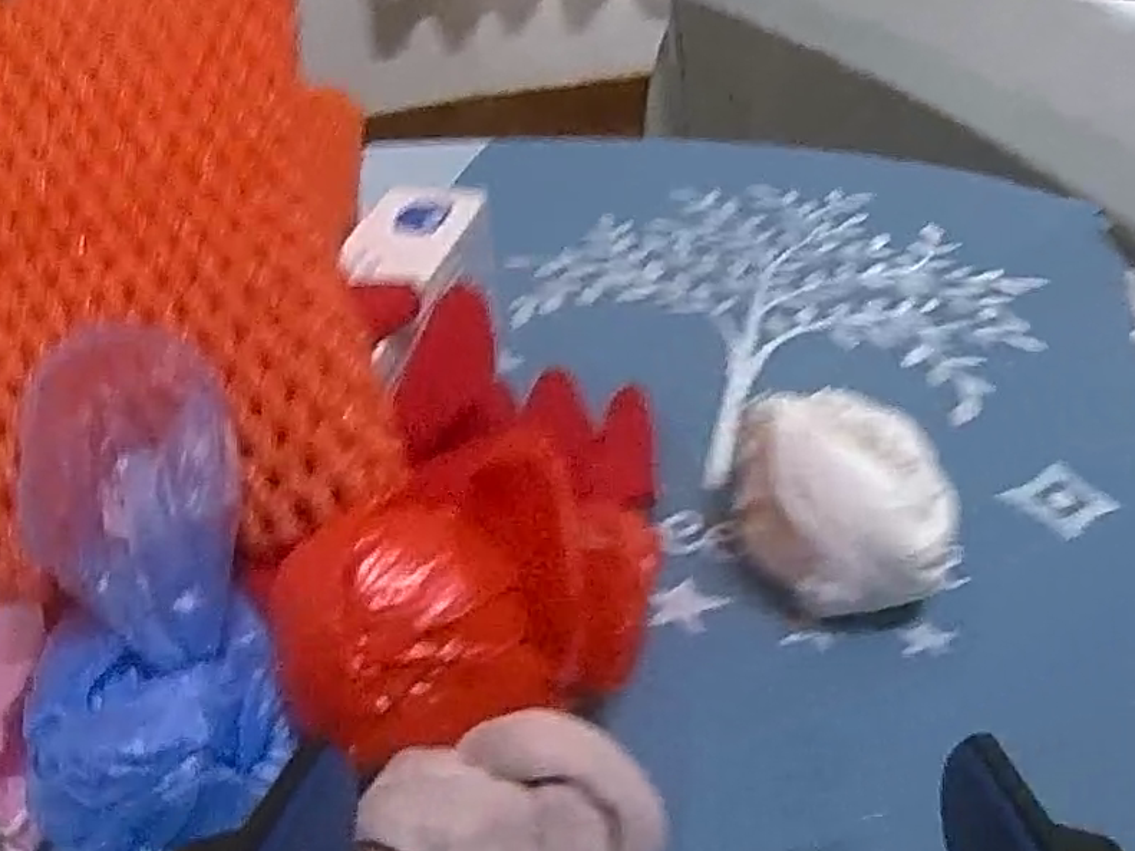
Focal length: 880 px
1. To drag the blue plastic bag at pixel <147, 676> away from the centre of the photo, which way should it be pulled, left or right?
Left
2. Of left or right, which half of the picture lacks the white paper ball?
Left
3. After exchanging the two side halves of this picture, would the right half contain the white paper ball?
No
4. If the blue plastic bag at pixel <147, 676> were pushed directly away from the centre of the photo, which way would it move in the image, left or right?
Left
